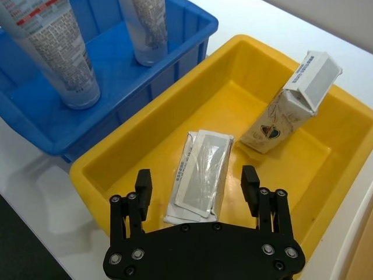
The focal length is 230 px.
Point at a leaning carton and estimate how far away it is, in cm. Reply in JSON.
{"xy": [291, 105], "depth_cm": 18.3}
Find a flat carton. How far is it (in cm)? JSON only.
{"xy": [204, 154], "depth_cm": 15.4}
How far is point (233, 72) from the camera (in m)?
0.304
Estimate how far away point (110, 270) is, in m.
0.101
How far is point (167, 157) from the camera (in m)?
0.264
